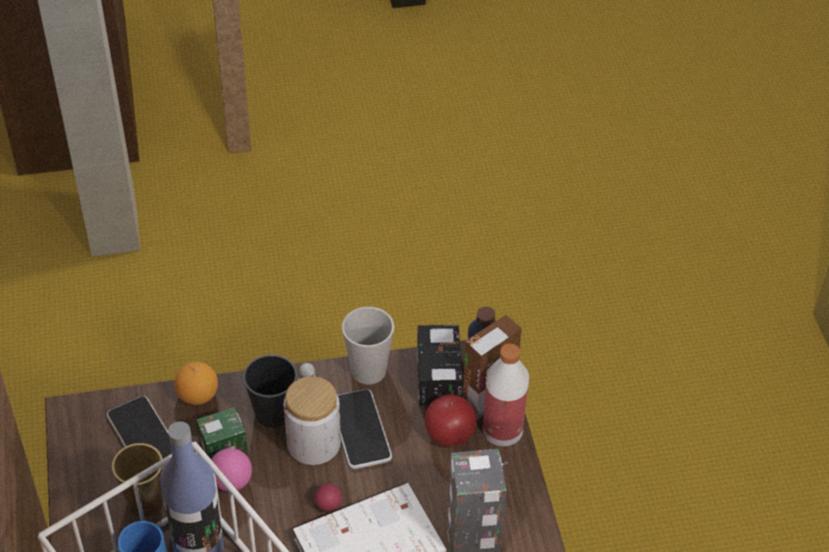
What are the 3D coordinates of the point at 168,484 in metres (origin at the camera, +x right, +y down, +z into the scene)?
(-0.346, 0.294, 2.170)

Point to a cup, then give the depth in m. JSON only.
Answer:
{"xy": [132, 466], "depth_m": 2.360}

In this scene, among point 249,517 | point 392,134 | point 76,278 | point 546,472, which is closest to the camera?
point 249,517

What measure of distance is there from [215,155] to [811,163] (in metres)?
1.65

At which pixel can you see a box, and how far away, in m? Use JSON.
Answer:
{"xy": [476, 501], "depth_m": 2.191}

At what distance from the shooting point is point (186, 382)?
2468mm

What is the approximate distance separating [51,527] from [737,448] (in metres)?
1.93

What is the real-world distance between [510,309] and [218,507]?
68.48 inches

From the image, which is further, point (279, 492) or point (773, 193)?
point (773, 193)

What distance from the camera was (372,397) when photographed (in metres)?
2.52

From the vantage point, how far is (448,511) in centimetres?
231.7

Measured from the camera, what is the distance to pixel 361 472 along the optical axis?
7.973 ft

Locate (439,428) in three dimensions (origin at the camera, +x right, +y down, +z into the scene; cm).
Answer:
(4.0, 23.9, 241.6)

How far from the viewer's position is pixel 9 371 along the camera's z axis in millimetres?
3736

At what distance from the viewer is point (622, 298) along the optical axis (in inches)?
154.33

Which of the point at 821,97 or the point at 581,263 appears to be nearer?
the point at 581,263

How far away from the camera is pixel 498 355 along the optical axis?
2412 mm

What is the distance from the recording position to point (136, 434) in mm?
2462

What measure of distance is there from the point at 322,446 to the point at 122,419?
1.114 ft
